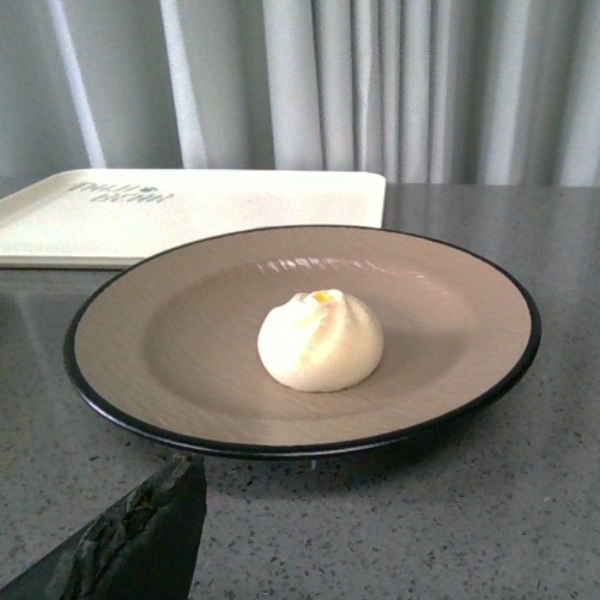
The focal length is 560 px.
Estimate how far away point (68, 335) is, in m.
0.25
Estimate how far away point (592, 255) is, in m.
0.48
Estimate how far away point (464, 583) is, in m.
0.20
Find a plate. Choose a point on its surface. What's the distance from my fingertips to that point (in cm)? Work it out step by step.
Where the fingertips would meet: at (419, 470), depth ≈ 10.0 cm
Plate: at (159, 345), depth ≈ 28.1 cm
Ahead = object depth − fingertip depth = 28.1 − 10.0 = 18.1 cm
Right of the fingertips ≈ -11.6 cm
Down from the fingertips ≈ -2.2 cm
Straight-line distance = √(ahead² + right² + down²) = √(18.1² + (-11.6)² + (-2.2)²) = 21.6 cm
